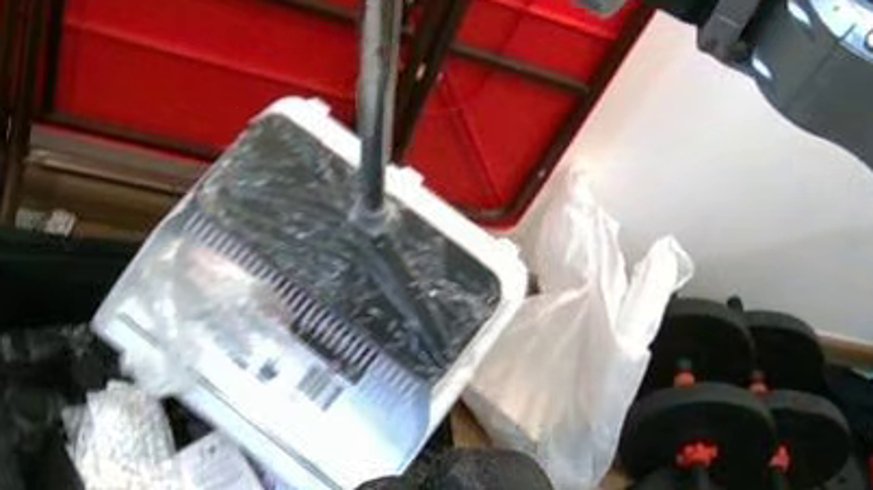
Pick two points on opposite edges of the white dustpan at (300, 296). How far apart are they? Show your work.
Real span: about 25.2 cm
Endpoints: (178, 206), (450, 407)
Apparent span = sqrt((450 - 178)^2 + (407 - 206)^2) = 338 px
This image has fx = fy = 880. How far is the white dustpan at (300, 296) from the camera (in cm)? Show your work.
Distance from the camera = focal length * real span / apparent span = 880 * 25.2 / 338 = 65.6 cm
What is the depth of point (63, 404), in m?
0.775
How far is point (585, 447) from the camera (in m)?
1.116
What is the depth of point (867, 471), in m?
1.438
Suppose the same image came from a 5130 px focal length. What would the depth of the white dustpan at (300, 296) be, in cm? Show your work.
Distance from the camera = focal length * real span / apparent span = 5130 * 25.2 / 338 = 382.5 cm
